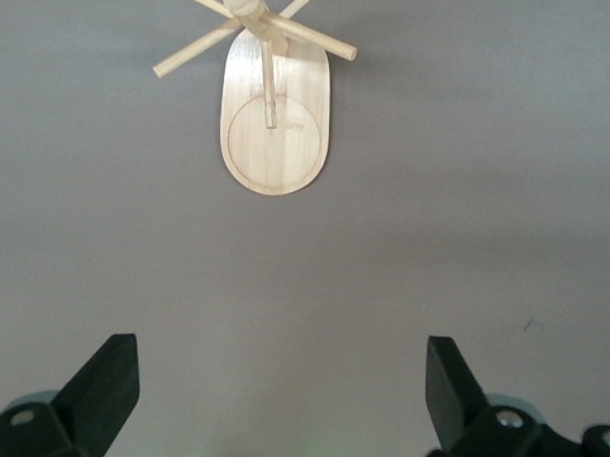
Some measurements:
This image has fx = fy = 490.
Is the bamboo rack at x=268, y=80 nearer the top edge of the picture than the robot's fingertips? Yes.
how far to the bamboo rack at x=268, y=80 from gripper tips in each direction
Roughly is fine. Left 31 millimeters, up 129 millimeters, forward 304 millimeters.
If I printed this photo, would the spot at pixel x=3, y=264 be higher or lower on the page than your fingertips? Higher.
